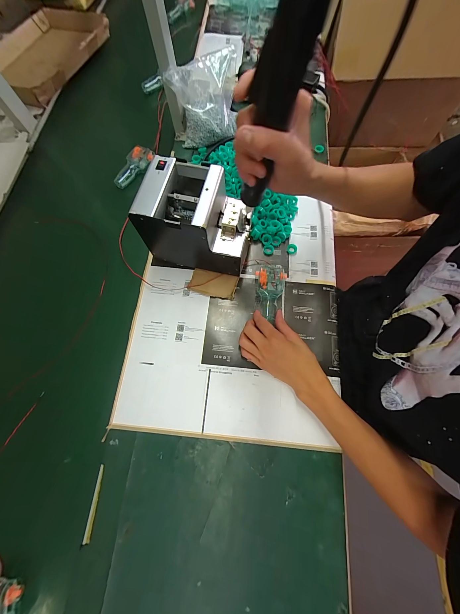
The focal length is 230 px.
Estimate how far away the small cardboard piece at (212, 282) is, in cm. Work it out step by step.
Endpoints: (190, 280), (236, 289)
Actual size ~ 9.5 cm
Apparent size = sqrt((236 - 190)**2 + (289 - 280)**2) = 47 px
Distance = focal length * actual size / apparent size = 230 * 9.5 / 47 = 46.5 cm
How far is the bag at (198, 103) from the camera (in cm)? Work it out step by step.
Endpoints: (203, 56), (230, 138)
Actual size ~ 20.8 cm
Apparent size = sqrt((230 - 203)**2 + (138 - 56)**2) = 86 px
Distance = focal length * actual size / apparent size = 230 * 20.8 / 86 = 55.6 cm
